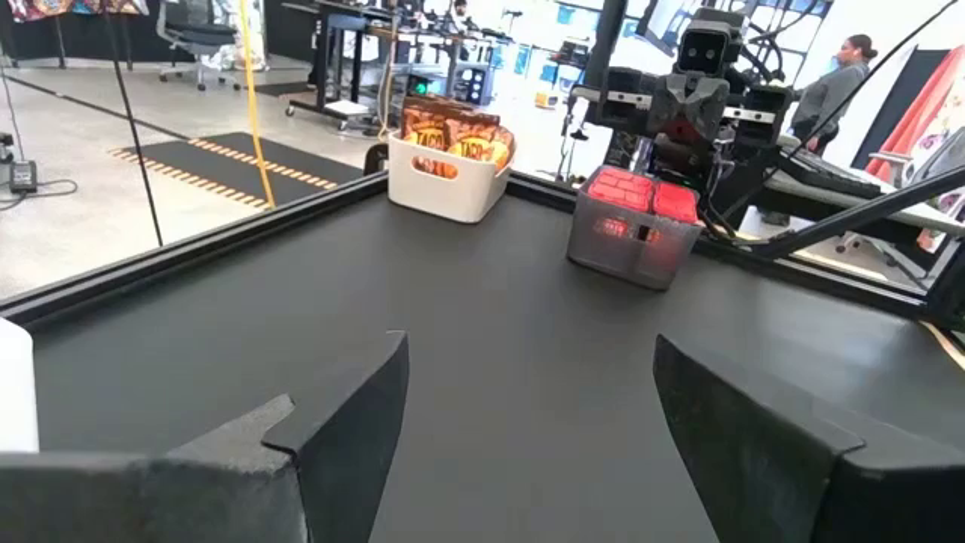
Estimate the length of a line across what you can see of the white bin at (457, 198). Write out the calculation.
True span: about 7.1 cm
Opposite edges: (436, 214), (450, 154)
Apparent span = sqrt((450 - 436)^2 + (214 - 154)^2) = 62 px
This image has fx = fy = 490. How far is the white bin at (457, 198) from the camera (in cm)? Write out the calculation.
Distance from the camera = focal length * true span / apparent span = 490 * 7.1 / 62 = 56.1 cm
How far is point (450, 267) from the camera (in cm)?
47.9
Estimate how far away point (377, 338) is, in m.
0.36
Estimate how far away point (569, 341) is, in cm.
40.3
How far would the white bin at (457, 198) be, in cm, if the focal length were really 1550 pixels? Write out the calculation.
Distance from the camera = focal length * true span / apparent span = 1550 * 7.1 / 62 = 177.5 cm
